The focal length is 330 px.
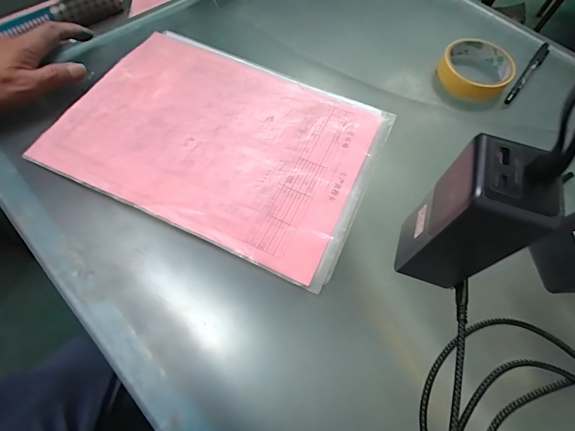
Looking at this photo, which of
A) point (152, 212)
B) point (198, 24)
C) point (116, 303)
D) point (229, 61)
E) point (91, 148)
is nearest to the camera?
point (116, 303)

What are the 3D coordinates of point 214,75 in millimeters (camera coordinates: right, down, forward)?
(-85, -164, 382)

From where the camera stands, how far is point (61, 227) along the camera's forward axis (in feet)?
0.954

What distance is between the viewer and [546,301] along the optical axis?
0.324 meters

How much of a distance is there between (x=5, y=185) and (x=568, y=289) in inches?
20.17

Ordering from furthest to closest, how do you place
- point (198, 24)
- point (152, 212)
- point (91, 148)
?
point (198, 24), point (91, 148), point (152, 212)

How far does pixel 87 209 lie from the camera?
0.973 feet

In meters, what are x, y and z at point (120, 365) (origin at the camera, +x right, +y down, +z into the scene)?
(-0.126, 0.113, 0.246)

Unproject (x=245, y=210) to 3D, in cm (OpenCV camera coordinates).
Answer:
(-3.9, -0.4, 30.0)

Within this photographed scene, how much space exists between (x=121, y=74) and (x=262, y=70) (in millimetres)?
162

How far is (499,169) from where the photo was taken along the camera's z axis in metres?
0.181

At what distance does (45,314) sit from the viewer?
38.59 inches

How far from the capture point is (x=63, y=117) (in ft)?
1.121

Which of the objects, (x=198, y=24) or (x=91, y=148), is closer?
(x=91, y=148)

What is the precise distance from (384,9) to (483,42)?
0.162 meters

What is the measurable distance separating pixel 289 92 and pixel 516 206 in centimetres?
26.8

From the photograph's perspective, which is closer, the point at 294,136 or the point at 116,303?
the point at 116,303

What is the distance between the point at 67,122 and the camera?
341 mm

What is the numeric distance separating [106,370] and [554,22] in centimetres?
237.5

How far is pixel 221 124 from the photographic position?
0.348 metres

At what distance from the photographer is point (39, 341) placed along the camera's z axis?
3.124 ft

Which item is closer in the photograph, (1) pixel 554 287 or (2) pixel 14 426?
(1) pixel 554 287

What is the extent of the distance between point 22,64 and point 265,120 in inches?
9.83
